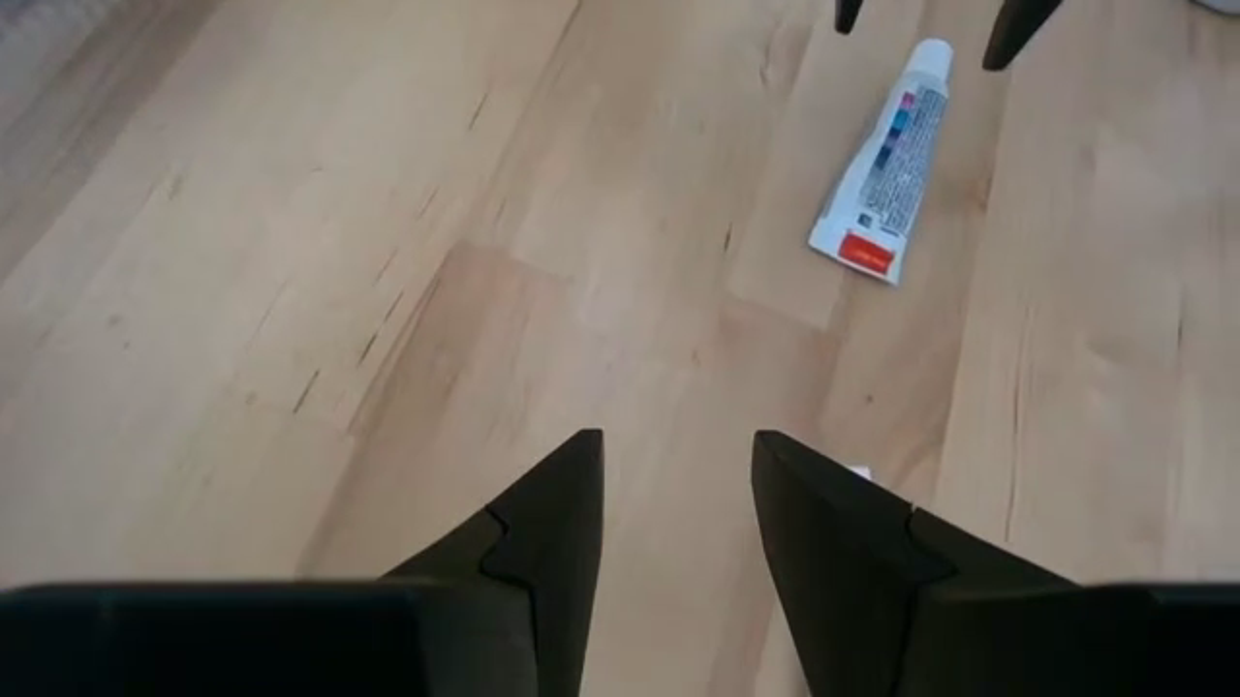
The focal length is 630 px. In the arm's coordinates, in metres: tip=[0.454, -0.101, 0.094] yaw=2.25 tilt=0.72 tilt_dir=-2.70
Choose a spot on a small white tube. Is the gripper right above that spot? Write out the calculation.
Small white tube: at (863, 229)
Where the gripper would land: (598, 516)
Error right in the picture ≈ 0.096 m
Error up in the picture ≈ 0.105 m
Picture right, in the arm's axes = (cos(yaw), sin(yaw)) = (cos(2.25), sin(2.25)) = (-0.628, 0.778)
Picture up, in the arm's axes = (-sin(yaw), cos(yaw)) = (-0.778, -0.628)
Move = error right × picture right + error up × picture up = 0.096 × (-0.628, 0.778) + 0.105 × (-0.778, -0.628) = (-0.142, 0.009) m
New position = tip + move = (0.454, -0.101) + (-0.142, 0.009) = (0.312, -0.092) m
Length of the move = √((-0.142)² + 0.009²) = 0.142 m
Lined up (within 0.02 m)? 0.142 ≥ 0.02, so no
